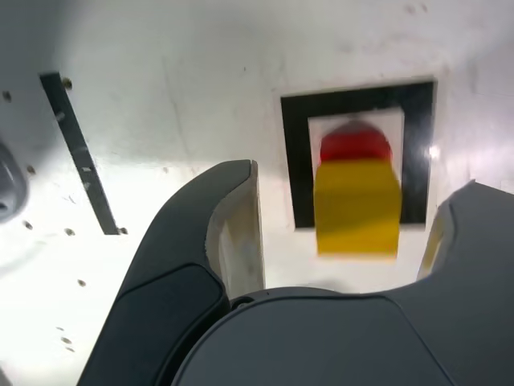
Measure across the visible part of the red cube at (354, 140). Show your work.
Real size ≈ 4.1 cm
Edges: (320, 142), (388, 140)
Size in the image = sqrt((388 - 320)^2 + (142 - 140)^2) = 68 px
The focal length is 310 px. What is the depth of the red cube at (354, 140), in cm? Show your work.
Distance from the camera = focal length * real size / size in the image = 310 * 4.1 / 68 = 18.7 cm
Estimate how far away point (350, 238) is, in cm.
16.0
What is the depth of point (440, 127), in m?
0.201
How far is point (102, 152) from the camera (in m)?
0.266
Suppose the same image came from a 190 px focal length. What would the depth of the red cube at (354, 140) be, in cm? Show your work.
Distance from the camera = focal length * real size / size in the image = 190 * 4.1 / 68 = 11.5 cm
